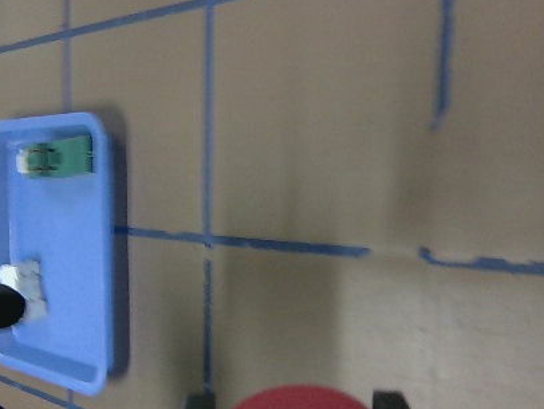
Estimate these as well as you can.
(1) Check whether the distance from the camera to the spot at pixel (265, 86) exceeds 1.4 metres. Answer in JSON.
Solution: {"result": false}
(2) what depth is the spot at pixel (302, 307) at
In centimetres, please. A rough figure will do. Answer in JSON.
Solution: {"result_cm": 57}
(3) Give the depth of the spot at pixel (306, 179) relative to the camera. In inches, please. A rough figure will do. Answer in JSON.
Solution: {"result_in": 22}
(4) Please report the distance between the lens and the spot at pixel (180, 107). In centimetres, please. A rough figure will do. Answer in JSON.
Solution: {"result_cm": 64}
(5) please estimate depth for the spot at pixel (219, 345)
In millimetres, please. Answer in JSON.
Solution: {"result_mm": 632}
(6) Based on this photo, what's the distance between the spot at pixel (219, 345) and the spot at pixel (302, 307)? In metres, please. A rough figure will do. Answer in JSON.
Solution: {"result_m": 0.12}
